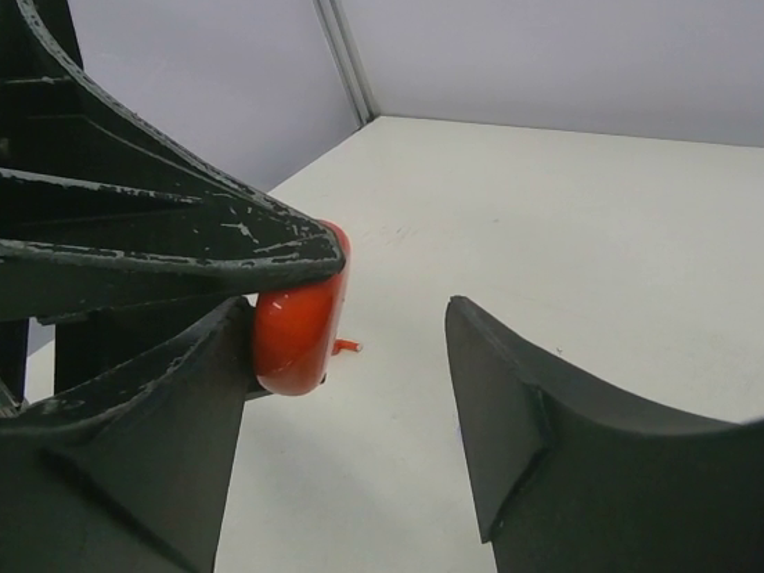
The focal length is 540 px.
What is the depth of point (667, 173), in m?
0.484
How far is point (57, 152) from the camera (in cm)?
13.0
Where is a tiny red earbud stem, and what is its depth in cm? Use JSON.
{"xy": [348, 346], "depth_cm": 43.5}
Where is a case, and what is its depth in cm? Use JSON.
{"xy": [295, 324], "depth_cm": 12.4}
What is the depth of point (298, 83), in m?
0.837
